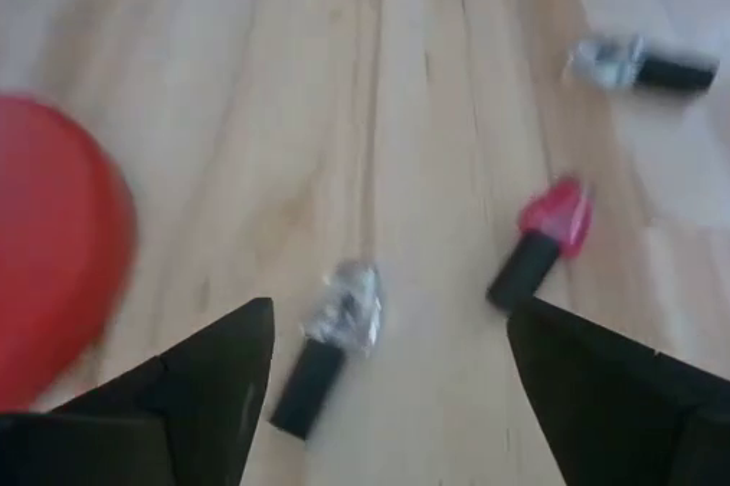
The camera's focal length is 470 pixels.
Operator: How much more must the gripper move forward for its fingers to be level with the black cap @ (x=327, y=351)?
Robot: 4.0cm
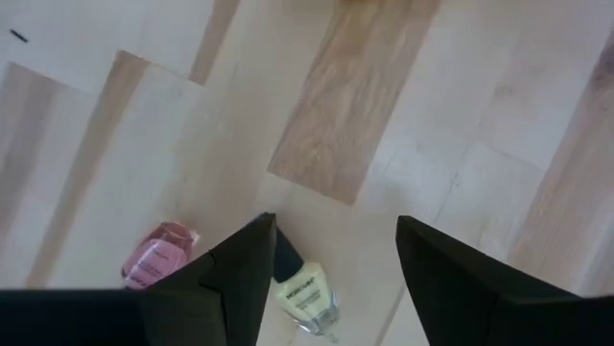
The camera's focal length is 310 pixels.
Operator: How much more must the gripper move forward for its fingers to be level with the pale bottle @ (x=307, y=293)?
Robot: 2.1cm
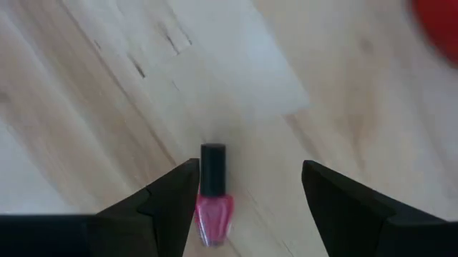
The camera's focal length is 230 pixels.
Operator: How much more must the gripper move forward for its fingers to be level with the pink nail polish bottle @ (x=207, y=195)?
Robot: 1.9cm
